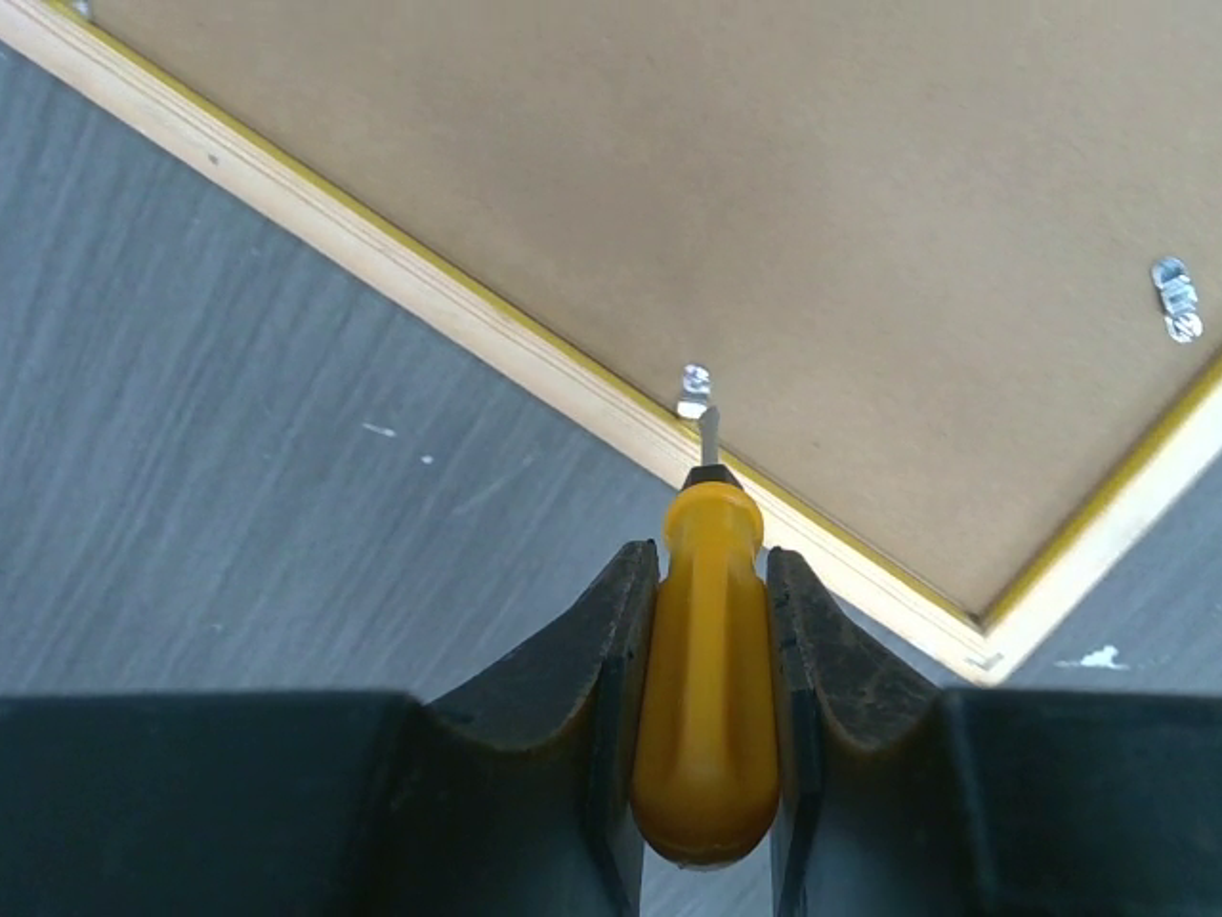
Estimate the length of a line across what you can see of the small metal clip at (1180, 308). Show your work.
Actual span ≈ 2.4 cm
Edge pixels: (1166, 258), (1190, 340)
Span in the image = √((1190 - 1166)² + (340 - 258)²) = 85 px
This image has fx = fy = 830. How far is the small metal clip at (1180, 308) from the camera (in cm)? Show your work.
Distance from the camera = focal length × actual span / span in the image = 830 × 2.4 / 85 = 23.4 cm
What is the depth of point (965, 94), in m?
0.213
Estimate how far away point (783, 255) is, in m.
0.229
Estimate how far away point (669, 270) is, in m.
0.233
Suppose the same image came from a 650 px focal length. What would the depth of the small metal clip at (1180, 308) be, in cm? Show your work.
Distance from the camera = focal length × actual span / span in the image = 650 × 2.4 / 85 = 18.4 cm
